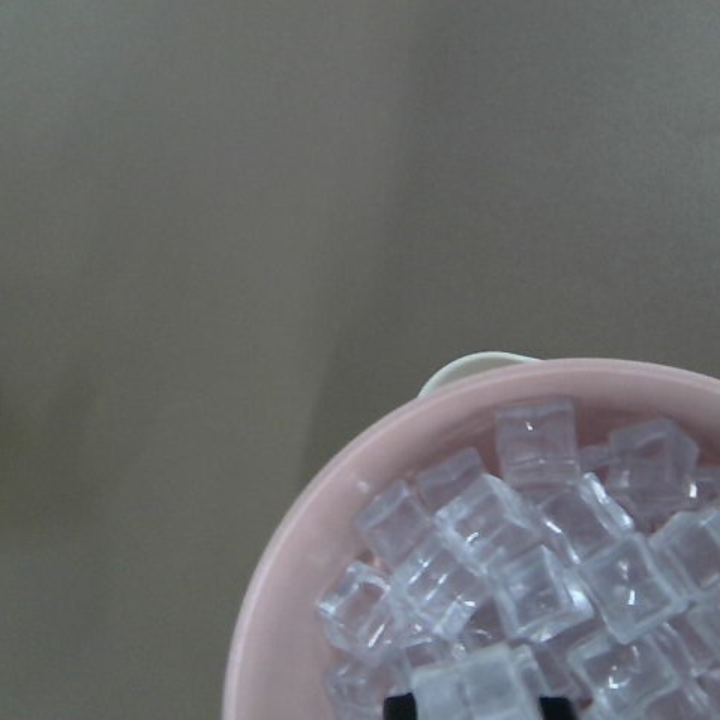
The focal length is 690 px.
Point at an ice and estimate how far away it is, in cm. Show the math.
Pixel: (635, 596)
Edges: (606, 549), (653, 625)
Span in pixels = √((653 - 606)² + (625 - 549)²) = 89 px
Real span ≈ 2.7 cm
Distance = focal length · real span / span in pixels = 690 · 2.7 / 89 = 20.9 cm
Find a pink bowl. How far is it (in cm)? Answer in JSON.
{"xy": [278, 660], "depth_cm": 21.7}
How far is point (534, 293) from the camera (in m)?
0.295
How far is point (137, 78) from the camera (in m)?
0.343
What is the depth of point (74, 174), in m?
0.344
